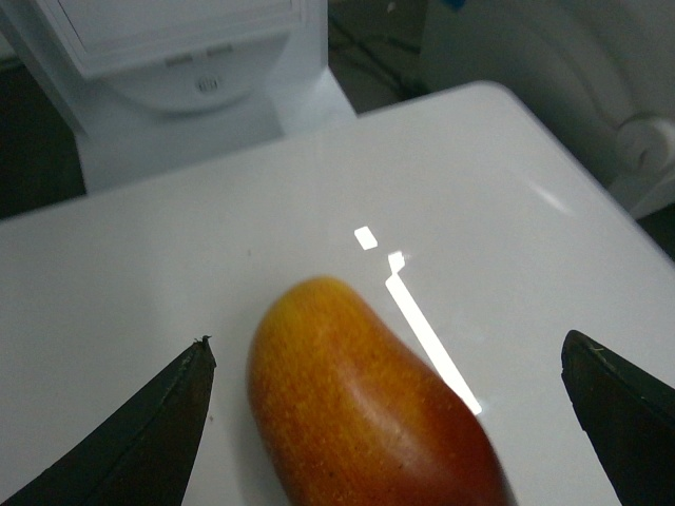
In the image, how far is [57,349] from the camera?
178 mm

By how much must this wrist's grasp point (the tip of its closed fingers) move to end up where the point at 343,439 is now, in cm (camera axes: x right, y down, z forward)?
(-1.0, 2.6, 1.7)

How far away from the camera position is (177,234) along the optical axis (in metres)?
0.205

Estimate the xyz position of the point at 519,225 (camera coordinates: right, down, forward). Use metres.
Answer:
(0.087, -0.019, 0.217)

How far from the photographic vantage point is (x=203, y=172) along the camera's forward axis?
22.6cm

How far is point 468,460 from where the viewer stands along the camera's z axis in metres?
0.118

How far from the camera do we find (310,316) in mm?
140

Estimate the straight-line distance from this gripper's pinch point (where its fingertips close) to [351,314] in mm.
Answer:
40

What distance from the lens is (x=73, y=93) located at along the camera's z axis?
0.811ft

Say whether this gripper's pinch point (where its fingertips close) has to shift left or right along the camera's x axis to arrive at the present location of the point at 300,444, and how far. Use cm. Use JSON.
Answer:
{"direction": "left", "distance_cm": 2.3}

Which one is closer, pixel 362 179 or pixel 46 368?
pixel 46 368

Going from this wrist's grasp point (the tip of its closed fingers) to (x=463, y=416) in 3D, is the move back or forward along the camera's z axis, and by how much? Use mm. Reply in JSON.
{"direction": "forward", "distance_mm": 25}

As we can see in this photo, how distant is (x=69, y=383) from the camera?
17.1cm

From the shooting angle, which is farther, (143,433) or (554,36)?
(554,36)

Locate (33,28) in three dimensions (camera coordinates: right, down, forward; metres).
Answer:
(-0.152, -0.112, 0.203)

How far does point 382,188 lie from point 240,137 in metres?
0.091

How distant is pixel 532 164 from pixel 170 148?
0.208 meters

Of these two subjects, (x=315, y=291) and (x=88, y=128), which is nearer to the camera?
(x=315, y=291)

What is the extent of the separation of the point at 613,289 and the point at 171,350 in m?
0.202

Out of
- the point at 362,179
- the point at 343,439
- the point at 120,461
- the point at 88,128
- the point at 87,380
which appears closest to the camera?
the point at 120,461

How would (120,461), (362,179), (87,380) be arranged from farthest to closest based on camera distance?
(362,179)
(87,380)
(120,461)

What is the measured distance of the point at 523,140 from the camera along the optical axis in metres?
0.233

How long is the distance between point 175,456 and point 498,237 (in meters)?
0.177

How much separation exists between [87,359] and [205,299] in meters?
0.053

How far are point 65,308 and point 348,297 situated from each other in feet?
0.433

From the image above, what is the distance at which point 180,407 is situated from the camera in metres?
0.083

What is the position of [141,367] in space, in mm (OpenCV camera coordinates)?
(-85, 43, 173)
